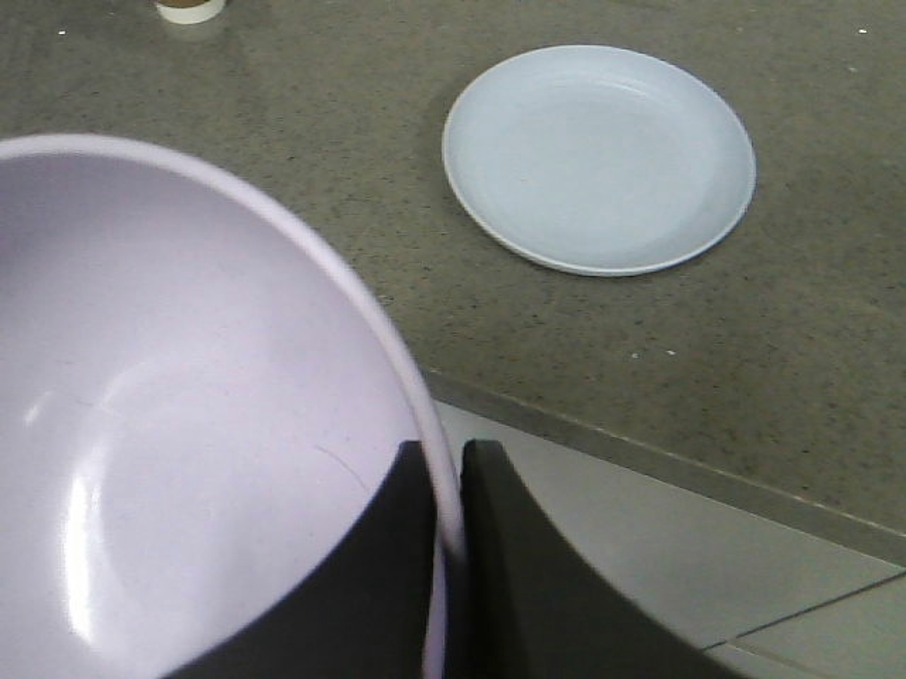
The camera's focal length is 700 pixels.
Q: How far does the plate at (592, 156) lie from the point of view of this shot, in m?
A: 0.539
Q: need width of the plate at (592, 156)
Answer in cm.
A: 22.9
